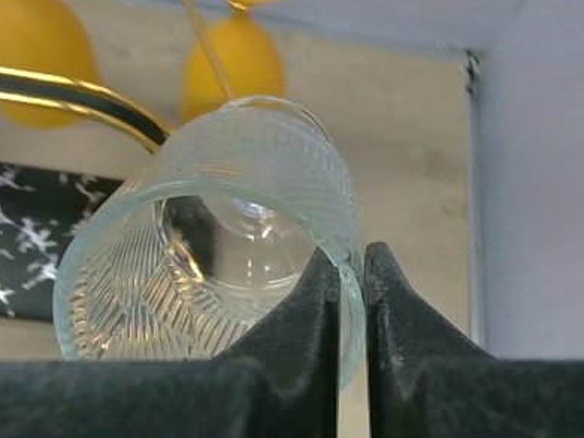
Operator: What's the camera depth reading for pixel (332, 310), in cm? Just the number.
Robot: 10.1
Operator: Estimate depth: pixel (48, 386). Answer in cm. Just the number.
Robot: 3.6
Operator: depth from camera for pixel (324, 15)
Answer in cm. Just the number.
Robot: 70.1
Operator: how far away is pixel (154, 338) from the camera in this shot
Answer in cm. Just the number.
Robot: 16.8
Operator: For this image, determine the depth of pixel (321, 54). Answer in cm. Just the number.
Robot: 68.6
Operator: Along the viewing direction, how far away is pixel (97, 126), in cm? Just the number.
Robot: 62.0
Operator: What depth does the camera see pixel (194, 277) at, in cm? Just the number.
Robot: 18.7
